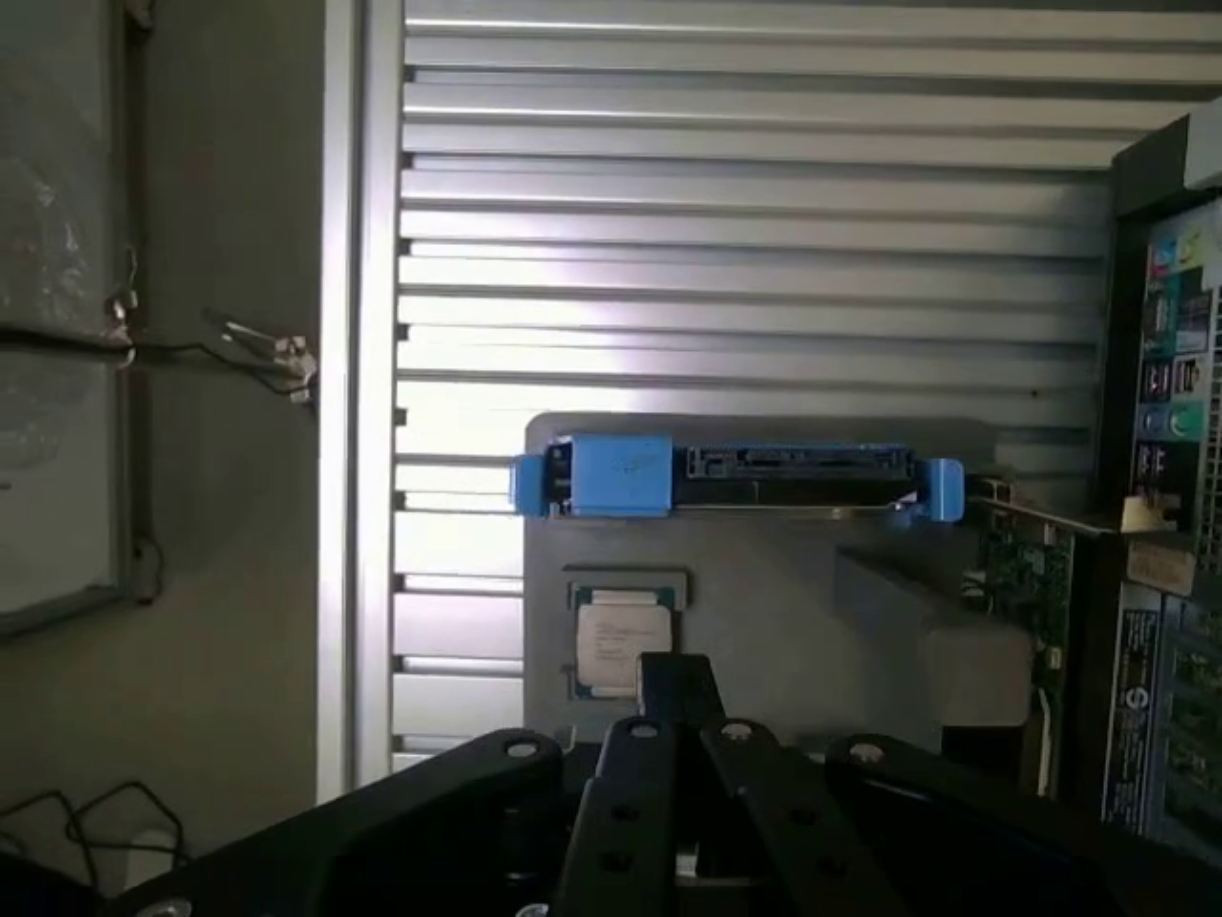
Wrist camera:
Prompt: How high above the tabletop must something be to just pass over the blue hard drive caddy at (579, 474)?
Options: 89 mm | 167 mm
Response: 167 mm

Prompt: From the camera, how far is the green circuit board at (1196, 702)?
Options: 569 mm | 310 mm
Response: 310 mm

